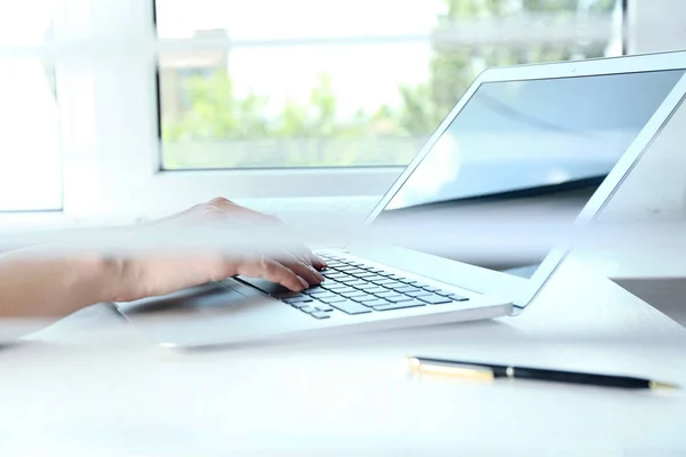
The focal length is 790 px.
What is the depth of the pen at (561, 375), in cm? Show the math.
Edges: (408, 361), (679, 387)
Real size across the view ≈ 17.1 cm
Apparent size = √((679 - 408)² + (387 - 361)²) = 272 px
Depth = focal length · real size / apparent size = 790 · 17.1 / 272 = 49.7 cm
